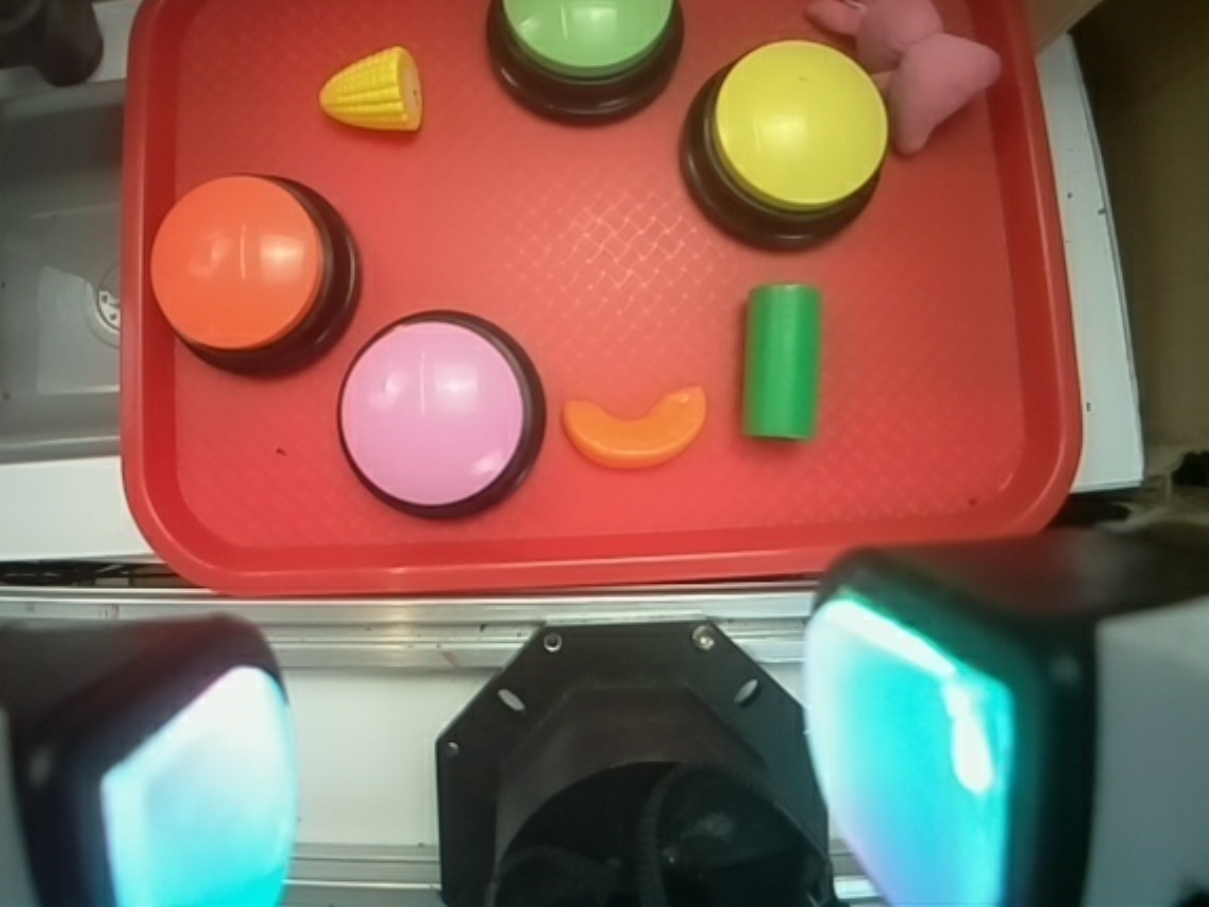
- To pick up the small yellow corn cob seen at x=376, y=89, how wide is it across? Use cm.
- 3.0 cm
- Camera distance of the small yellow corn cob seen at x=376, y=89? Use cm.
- Depth: 28.8 cm.
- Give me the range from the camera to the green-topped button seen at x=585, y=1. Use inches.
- It's roughly 10.8 in from the lens.
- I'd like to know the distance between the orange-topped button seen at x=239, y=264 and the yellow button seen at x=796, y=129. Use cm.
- Around 22.3 cm, point to point.
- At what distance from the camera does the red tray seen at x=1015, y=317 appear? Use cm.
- Depth: 29.7 cm.
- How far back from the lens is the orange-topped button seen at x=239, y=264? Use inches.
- Close to 10.5 in.
